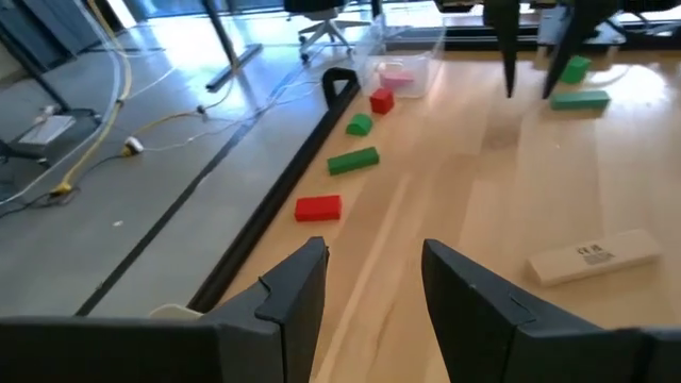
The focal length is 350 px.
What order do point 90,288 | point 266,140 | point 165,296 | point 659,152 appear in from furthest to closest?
point 266,140 > point 90,288 > point 165,296 > point 659,152

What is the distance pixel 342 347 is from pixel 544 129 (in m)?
0.412

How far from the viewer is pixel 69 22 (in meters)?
3.964

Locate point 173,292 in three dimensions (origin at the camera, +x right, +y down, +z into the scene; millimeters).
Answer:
(-719, 409, 1452)

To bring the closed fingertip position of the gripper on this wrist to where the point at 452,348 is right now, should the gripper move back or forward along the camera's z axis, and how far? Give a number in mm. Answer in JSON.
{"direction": "back", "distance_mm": 28}

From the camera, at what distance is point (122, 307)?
144.7 centimetres

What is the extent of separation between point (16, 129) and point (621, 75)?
12.772 feet

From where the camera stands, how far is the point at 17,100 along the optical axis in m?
3.298

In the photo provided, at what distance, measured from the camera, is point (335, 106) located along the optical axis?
623mm

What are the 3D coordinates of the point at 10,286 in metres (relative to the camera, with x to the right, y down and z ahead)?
(-1.622, 0.443, 1.662)

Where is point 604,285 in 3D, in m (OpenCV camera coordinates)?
(0.251, 0.087, 0.328)

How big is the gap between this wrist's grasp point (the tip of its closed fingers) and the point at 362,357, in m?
0.257

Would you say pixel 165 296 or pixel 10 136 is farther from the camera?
pixel 10 136

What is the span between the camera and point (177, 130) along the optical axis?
2478 millimetres

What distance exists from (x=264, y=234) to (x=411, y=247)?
19.3 cm

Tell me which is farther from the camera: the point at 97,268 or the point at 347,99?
the point at 97,268

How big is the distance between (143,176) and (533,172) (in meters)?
2.256

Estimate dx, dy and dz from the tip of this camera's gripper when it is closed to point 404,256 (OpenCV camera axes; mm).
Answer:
(60, 51, 285)

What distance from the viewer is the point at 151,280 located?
60.10 inches

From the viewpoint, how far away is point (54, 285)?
63.52 inches

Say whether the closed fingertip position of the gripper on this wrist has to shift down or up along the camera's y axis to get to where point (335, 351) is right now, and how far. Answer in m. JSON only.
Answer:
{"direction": "down", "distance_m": 0.134}

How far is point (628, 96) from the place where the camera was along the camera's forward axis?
50.7cm

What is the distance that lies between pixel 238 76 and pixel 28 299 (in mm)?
2089

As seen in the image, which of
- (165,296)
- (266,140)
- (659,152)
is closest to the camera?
(659,152)

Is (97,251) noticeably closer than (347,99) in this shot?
No

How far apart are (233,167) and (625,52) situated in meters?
1.814

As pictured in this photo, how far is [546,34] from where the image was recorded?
24.30 inches
